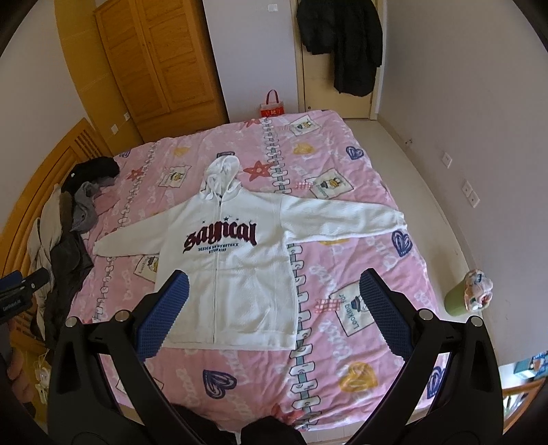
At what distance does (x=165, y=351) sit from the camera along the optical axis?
1.984 feet

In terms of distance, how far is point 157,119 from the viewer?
6.098 ft

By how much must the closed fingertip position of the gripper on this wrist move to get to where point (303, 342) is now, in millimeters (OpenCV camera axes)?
(91, 374, 475)

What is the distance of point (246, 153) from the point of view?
1244 millimetres

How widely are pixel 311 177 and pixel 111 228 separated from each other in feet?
3.781

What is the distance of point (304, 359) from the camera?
566mm

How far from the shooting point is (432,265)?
1185 millimetres

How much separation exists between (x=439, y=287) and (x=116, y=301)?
1883mm

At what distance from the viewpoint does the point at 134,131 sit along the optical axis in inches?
74.00

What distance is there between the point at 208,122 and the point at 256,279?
6.129ft

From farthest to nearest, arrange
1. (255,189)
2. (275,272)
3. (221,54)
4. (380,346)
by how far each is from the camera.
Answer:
(221,54) > (255,189) > (275,272) > (380,346)

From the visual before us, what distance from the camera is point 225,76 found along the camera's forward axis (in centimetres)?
182.7

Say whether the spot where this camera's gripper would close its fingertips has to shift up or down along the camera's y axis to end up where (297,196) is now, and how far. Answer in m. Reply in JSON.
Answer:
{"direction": "up", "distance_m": 0.128}

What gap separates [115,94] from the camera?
1452 millimetres

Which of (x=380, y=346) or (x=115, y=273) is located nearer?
(x=380, y=346)

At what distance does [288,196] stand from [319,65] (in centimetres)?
170.0

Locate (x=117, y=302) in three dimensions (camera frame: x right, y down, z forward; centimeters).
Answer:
(-70.5, 38.6, 70.3)

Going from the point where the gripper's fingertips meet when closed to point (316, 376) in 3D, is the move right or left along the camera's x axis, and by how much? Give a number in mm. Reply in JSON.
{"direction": "right", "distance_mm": 128}

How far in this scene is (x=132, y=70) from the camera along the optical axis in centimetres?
135.2

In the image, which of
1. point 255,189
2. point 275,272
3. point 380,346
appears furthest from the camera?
point 255,189

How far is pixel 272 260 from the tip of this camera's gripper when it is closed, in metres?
0.686

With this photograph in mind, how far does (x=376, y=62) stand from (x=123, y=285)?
2.553m

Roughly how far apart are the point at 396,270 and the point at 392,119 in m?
2.009

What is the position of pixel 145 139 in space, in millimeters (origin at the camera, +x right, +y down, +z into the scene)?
(-1487, -872, 2006)

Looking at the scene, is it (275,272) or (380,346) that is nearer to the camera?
(380,346)

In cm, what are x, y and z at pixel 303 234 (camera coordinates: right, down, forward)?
(11.2, 7.4, 85.5)

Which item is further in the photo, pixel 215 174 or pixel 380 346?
pixel 215 174
